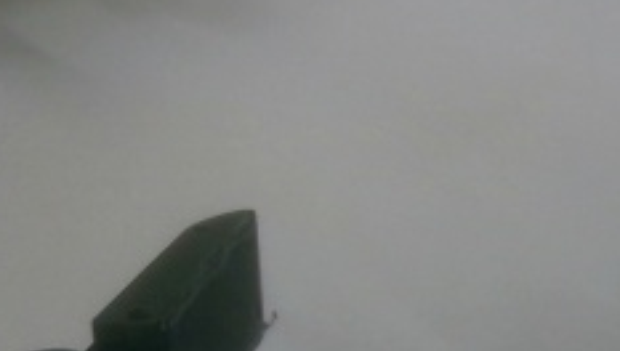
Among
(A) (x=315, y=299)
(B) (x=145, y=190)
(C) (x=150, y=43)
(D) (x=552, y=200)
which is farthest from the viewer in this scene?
(C) (x=150, y=43)

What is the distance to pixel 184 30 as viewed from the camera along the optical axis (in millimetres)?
336

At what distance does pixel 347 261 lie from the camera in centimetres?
19.4

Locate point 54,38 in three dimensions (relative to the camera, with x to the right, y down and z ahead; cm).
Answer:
(-13.4, -7.3, 33.7)

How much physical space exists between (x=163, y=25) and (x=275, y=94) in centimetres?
10.2

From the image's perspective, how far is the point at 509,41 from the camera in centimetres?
30.7

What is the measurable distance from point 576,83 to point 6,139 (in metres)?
0.26

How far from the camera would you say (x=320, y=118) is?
26.1cm

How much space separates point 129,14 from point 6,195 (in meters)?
0.16

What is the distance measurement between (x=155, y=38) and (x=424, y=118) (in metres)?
0.16

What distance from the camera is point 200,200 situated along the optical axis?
0.23m

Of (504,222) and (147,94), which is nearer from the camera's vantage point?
(504,222)

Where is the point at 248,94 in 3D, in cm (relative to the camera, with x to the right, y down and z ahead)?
(-2.7, -3.7, 28.0)

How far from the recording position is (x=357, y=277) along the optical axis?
0.19m

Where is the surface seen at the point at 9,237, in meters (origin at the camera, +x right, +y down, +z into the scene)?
(-0.102, 0.022, 0.217)

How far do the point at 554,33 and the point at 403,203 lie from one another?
0.17 metres

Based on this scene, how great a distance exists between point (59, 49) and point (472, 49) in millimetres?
215

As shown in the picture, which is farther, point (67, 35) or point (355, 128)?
point (67, 35)

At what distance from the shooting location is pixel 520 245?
0.19 meters

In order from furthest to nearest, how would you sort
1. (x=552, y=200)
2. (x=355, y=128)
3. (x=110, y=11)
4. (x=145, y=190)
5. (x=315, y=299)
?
(x=110, y=11) > (x=355, y=128) > (x=145, y=190) > (x=552, y=200) > (x=315, y=299)

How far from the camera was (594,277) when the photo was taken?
0.584ft

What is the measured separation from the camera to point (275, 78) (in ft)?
0.95

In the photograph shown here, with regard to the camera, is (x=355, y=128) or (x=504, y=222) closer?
(x=504, y=222)
